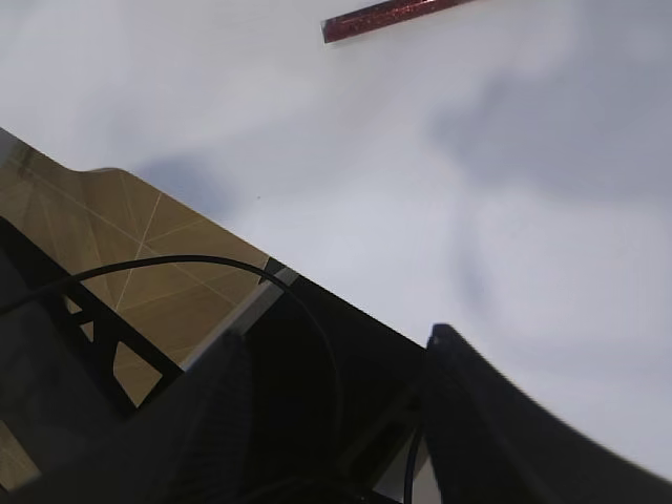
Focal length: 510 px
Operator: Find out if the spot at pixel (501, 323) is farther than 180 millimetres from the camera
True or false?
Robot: true
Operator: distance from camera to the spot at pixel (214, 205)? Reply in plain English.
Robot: It's 390 millimetres away.
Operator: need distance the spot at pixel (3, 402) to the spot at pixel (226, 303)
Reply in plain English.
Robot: approx 746 millimetres
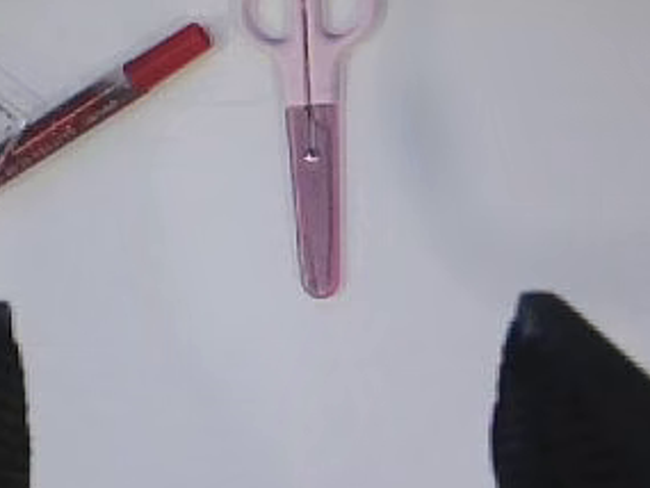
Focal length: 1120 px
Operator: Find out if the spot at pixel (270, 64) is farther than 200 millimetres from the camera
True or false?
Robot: true
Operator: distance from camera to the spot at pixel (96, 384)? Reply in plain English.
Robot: It's 439 millimetres away.
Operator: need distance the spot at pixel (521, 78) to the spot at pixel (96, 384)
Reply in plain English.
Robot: approx 198 millimetres
